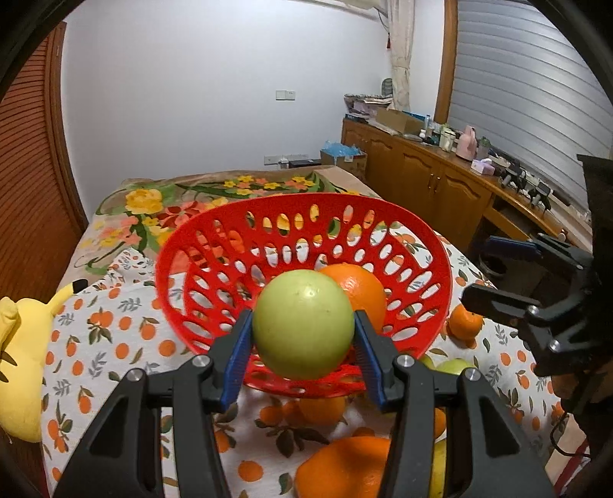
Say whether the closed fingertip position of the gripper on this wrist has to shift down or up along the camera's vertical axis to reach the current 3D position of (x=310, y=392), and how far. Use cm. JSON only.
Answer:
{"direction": "down", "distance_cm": 4.1}

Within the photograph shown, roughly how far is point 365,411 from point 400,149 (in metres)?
1.70

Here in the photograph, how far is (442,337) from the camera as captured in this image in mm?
235

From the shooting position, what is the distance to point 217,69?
4.327 ft

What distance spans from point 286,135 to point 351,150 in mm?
612

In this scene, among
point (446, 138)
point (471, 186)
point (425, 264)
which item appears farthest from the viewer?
point (446, 138)

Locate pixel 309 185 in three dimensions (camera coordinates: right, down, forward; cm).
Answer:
(2.2, -35.1, 118.0)

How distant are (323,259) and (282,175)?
3.495 feet

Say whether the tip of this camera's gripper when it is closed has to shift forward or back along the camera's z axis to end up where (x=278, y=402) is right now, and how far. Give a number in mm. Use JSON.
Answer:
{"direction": "forward", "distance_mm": 47}

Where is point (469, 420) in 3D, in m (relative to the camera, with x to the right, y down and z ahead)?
(0.048, 0.049, 0.043)

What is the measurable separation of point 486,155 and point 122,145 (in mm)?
2758

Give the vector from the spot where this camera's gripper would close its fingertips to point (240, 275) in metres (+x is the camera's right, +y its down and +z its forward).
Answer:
(-0.072, -0.011, 0.124)

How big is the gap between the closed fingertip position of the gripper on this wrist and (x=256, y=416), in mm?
119

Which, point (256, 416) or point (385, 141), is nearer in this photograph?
point (256, 416)

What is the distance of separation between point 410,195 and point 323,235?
1.45 meters

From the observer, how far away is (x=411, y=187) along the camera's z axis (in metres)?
1.47

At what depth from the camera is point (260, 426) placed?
158mm

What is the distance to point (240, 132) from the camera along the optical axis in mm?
1767

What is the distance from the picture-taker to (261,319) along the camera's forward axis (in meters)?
0.10

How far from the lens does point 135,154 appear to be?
4.781 feet

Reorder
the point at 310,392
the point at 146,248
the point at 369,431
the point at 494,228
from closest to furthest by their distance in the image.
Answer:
the point at 310,392 < the point at 369,431 < the point at 146,248 < the point at 494,228

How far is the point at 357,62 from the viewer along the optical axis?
5.349 ft

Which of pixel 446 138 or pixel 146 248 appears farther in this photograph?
pixel 446 138

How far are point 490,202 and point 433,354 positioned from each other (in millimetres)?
1194

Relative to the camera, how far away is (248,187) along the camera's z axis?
112.5 cm

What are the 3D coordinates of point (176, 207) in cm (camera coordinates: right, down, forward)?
(-59.1, -21.4, 95.1)

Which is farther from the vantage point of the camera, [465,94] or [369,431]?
[465,94]
